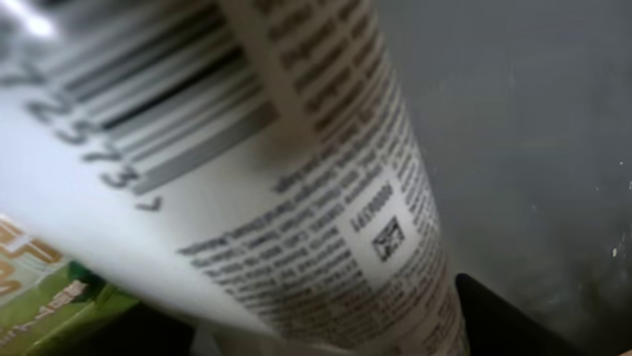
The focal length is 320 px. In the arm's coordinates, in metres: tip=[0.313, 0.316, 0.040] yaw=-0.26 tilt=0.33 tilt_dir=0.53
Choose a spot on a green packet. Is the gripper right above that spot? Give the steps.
Green packet: at (60, 303)
Going straight down, the gripper lands at: (314, 292)
Offset right in the picture ≈ -0.058 m
Offset up in the picture ≈ 0.012 m (measured in the arm's xy plane; from this camera angle, the point appears below the landing spot)
Picture right, in the arm's axes = (cos(yaw), sin(yaw)) = (cos(-0.26), sin(-0.26)) = (0.966, -0.257)
Picture up, in the arm's axes = (-sin(yaw), cos(yaw)) = (0.257, 0.966)
Move = offset right × picture right + offset up × picture up = -0.058 × (0.966, -0.257) + 0.012 × (0.257, 0.966) = (-0.053, 0.026) m
Target = tip + move = (0.313, 0.316) + (-0.053, 0.026) = (0.260, 0.342) m
Distance to move = √((-0.053)² + 0.026²) = 0.059 m
Lined up (within 0.02 m)? 0.059 ≥ 0.02, so no
